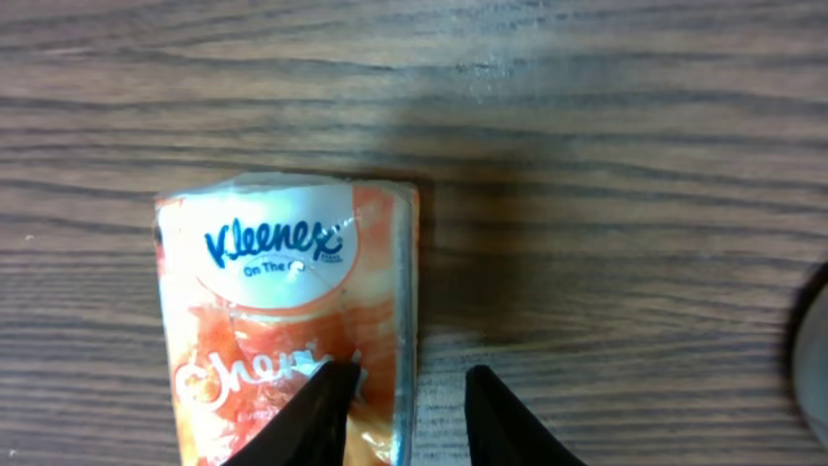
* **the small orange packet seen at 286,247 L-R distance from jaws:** 0.025 m left
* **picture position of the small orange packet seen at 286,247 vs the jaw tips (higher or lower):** higher
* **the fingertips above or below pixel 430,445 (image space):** above
